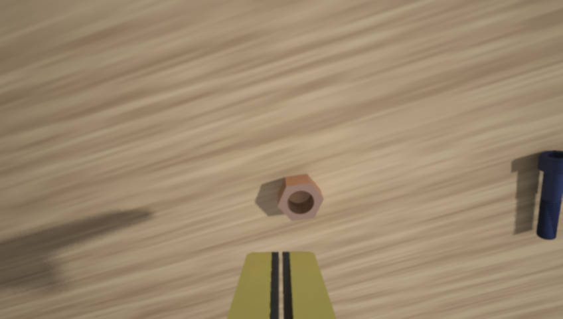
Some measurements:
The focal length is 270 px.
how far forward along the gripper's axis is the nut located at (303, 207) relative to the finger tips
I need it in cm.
5.5

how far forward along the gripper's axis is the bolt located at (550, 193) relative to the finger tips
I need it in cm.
5.5

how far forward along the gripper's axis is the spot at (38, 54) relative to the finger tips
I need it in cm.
5.8

